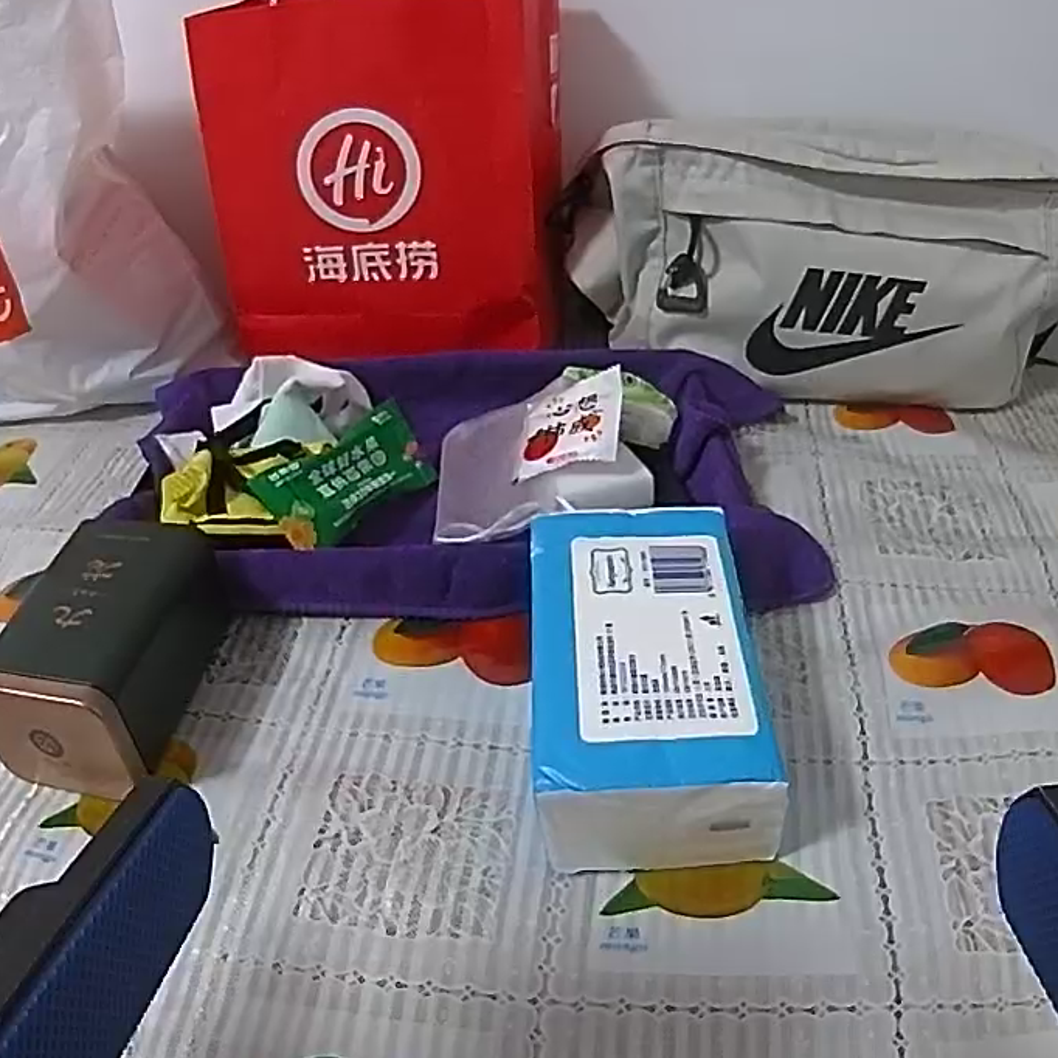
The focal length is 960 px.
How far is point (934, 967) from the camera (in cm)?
30.7
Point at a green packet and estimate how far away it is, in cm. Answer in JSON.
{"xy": [315, 494], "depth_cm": 47.8}
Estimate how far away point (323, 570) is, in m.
0.45
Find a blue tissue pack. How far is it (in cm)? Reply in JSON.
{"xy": [660, 767], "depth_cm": 32.3}
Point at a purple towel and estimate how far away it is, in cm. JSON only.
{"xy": [393, 571], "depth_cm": 44.9}
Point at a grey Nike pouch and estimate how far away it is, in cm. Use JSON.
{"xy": [822, 256], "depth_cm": 58.1}
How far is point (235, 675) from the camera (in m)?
0.43
